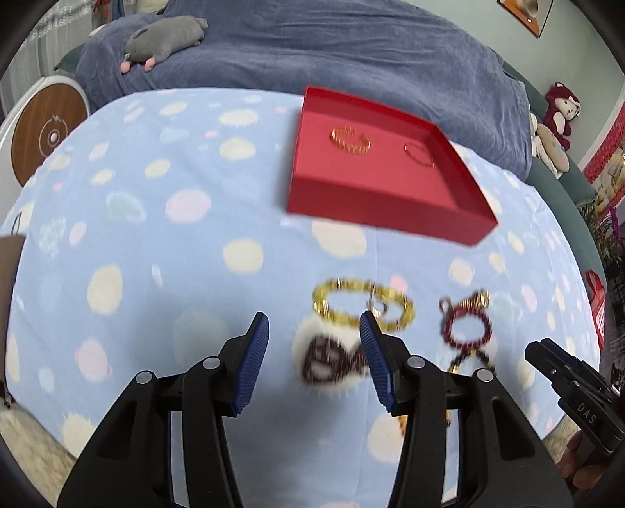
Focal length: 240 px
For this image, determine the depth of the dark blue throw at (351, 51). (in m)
0.812 metres.
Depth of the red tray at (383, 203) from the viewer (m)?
0.206 metres.
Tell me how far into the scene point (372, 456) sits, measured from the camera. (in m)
0.124 metres.
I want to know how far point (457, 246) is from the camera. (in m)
0.252 metres.
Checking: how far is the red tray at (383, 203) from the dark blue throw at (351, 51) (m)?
1.087 metres.
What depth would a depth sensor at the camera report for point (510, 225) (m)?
0.322 metres.
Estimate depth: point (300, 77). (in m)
0.664 metres.
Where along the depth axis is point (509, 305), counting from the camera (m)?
0.222 metres.
